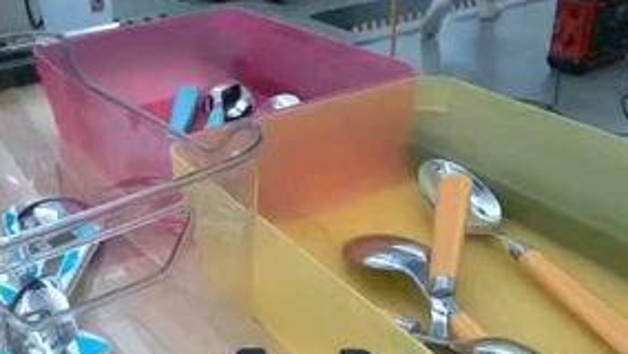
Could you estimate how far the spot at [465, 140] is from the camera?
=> It's roughly 44.9cm from the lens.
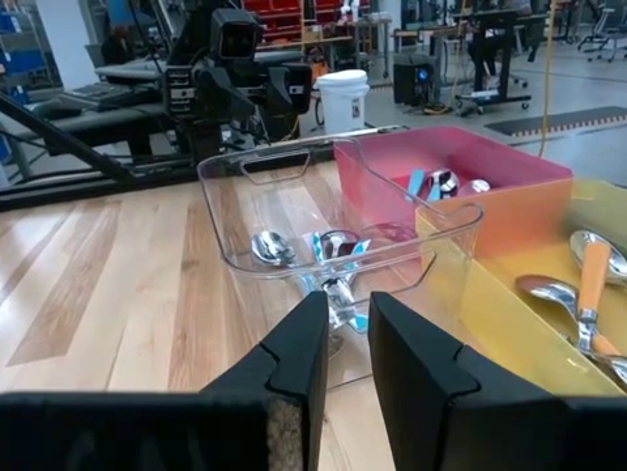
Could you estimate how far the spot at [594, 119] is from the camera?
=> It's roughly 411.5cm from the lens.
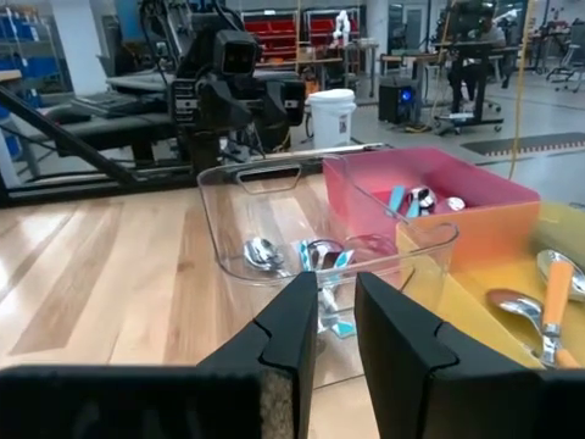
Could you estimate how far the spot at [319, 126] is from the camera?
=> It's roughly 389.8cm from the lens.
